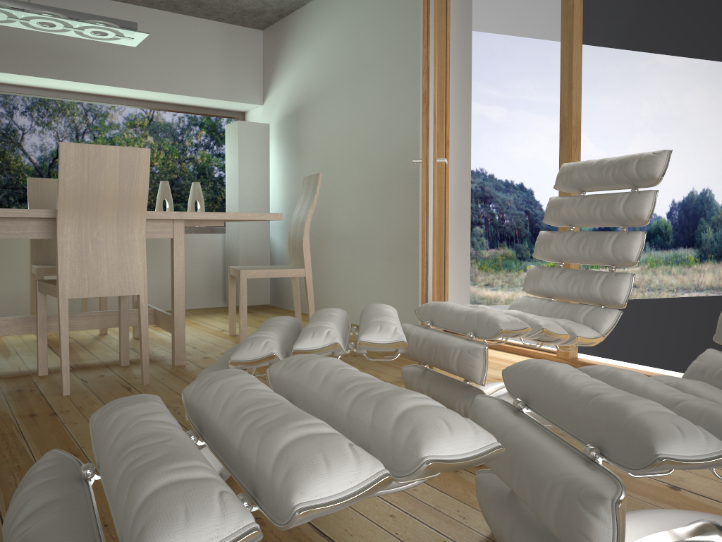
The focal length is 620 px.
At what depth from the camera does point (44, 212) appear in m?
2.65

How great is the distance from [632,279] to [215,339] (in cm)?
250

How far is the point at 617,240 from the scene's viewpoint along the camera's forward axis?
7.55 feet

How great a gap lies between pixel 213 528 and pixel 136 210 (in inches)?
89.1

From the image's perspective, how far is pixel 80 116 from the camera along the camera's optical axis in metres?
5.15

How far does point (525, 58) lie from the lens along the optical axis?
1867 centimetres

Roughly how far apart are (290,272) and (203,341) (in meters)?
0.67

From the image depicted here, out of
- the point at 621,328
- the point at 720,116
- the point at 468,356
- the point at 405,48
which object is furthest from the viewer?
the point at 405,48

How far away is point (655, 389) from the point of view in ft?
3.91

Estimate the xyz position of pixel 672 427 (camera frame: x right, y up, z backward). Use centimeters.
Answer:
(46, -26, -91)

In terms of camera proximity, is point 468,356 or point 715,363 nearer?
point 715,363

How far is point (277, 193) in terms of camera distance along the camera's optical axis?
5.41m

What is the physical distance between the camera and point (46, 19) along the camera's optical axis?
3163 millimetres

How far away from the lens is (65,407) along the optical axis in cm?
235

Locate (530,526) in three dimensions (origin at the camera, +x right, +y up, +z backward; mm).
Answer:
(312, -504, -1149)

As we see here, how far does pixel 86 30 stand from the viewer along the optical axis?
3.34 m

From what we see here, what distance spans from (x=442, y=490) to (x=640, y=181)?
1.43 meters

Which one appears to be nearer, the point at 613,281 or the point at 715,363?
the point at 715,363

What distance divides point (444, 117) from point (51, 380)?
256 cm

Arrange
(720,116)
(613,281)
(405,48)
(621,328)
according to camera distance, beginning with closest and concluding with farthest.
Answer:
(613,281), (720,116), (621,328), (405,48)

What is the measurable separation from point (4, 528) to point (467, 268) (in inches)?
135

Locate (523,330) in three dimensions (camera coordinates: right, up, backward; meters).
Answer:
(0.53, -0.25, -2.03)
